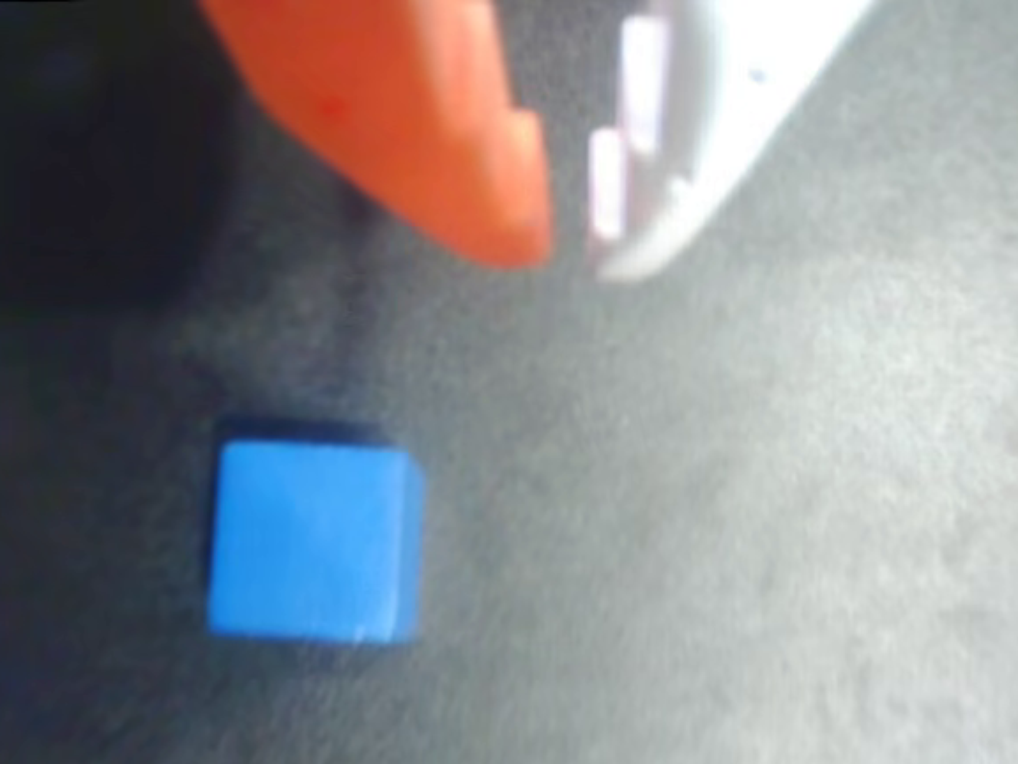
The physical width of the blue cube comes out to 1.6 inches.
In camera coordinates, the blue cube has a depth of 7.7 inches.
